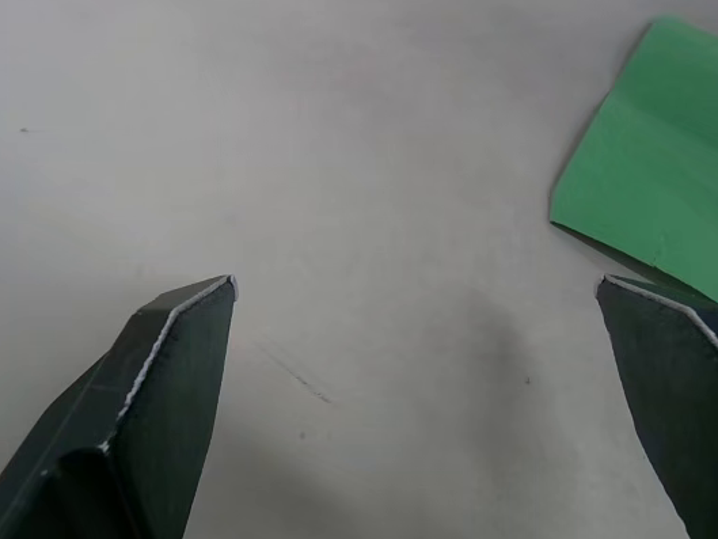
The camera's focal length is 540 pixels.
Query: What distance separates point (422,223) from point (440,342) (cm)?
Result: Roughly 3.3cm in a straight line.
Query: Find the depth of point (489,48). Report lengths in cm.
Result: Looks like 18.3cm.
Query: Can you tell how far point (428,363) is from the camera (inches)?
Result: Maybe 4.8in.
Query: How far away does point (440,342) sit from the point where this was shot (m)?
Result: The camera is 0.124m from point (440,342).
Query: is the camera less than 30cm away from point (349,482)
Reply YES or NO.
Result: YES
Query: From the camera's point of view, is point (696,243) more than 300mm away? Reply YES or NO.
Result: NO
